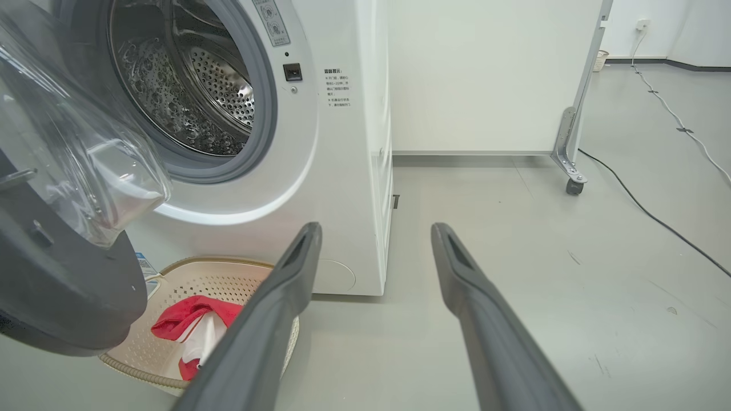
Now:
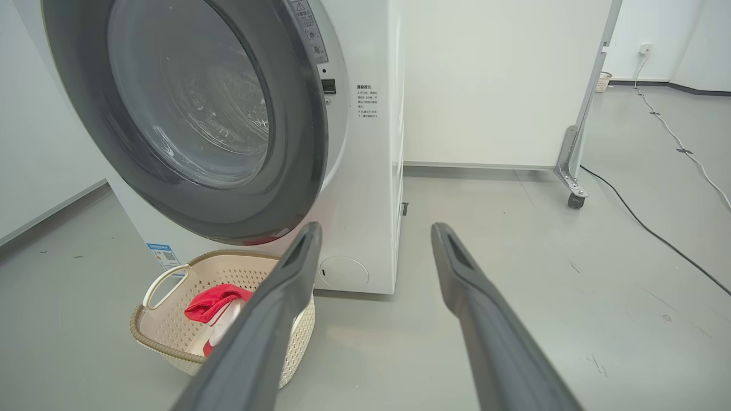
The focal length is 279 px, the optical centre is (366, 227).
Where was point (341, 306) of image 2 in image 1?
[328, 310]
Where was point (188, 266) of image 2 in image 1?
[160, 275]
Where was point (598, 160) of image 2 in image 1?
[597, 143]
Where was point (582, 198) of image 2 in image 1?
[581, 184]
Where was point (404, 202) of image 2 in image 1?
[395, 194]
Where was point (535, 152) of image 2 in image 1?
[531, 137]
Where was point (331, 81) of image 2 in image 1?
[296, 66]
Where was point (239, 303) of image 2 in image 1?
[211, 316]
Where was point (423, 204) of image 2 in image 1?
[415, 196]
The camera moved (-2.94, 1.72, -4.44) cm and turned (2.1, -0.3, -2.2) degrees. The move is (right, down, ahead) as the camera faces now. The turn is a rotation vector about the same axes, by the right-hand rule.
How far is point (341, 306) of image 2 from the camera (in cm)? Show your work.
Match in image 1: (328, 310)
Lens distortion: small
Without the rotation = (328, 310) rotated by (-2.1, 0.3, 2.2) degrees = (326, 320)
Parallax in x = 326 − 341 = -15 px
Pixels from centre = 326 − 366 = -40 px
Depth = (focal length × move right − pixels from centre × move ahead) ÷ parallax = (279 × (-2.94) − (-40) × (-4.44)) ÷ (-15) = (-820.26 − 177.6) ÷ (-15) = -997.86 ÷ (-15) = 66.5 cm
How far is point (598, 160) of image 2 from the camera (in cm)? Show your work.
Match in image 1: (597, 143)
Lens distortion: small
Without the rotation = (597, 143) rotated by (-2.1, 0.3, 2.2) degrees = (600, 163)
Parallax in y = 163 − 160 = 3 px, too small to triangulate
Depth by eye ≈ 122.6 cm
